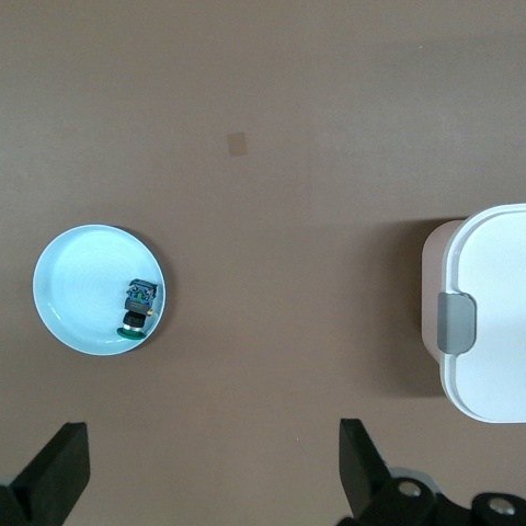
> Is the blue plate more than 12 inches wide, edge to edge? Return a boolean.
False
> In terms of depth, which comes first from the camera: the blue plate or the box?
That would be the box.
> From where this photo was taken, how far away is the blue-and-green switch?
I'd say 22.6 inches.
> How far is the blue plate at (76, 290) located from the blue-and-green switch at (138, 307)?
Straight line: 4.1 inches.
